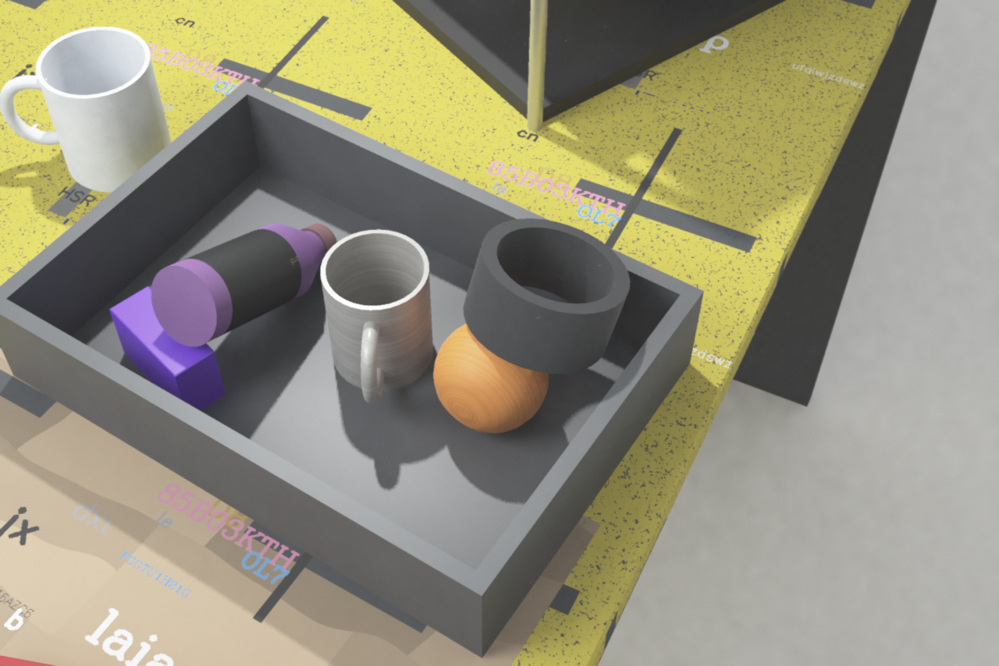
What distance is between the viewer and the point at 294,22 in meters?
1.137

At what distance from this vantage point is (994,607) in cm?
172.6

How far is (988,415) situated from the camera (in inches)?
75.83

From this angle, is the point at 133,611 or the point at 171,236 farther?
the point at 171,236

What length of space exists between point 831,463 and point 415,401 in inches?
44.74

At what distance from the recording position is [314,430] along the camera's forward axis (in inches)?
33.78

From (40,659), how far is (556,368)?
346 mm

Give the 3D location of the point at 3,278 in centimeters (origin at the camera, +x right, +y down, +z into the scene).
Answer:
(-35.7, -3.9, 94.5)

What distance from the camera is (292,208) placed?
988mm

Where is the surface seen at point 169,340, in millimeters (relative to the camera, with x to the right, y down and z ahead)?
(-212, 5, 846)

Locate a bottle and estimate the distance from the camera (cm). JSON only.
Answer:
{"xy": [237, 281], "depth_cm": 82.9}

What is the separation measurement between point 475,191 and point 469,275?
0.073 metres

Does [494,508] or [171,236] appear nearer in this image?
[494,508]

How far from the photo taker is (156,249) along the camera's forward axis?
94.8cm

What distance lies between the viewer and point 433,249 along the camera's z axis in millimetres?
961

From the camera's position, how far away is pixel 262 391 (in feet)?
2.881

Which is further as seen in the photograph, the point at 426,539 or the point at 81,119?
the point at 81,119

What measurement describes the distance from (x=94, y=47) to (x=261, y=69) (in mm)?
150

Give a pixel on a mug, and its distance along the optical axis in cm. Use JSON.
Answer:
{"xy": [101, 121], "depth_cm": 94.9}
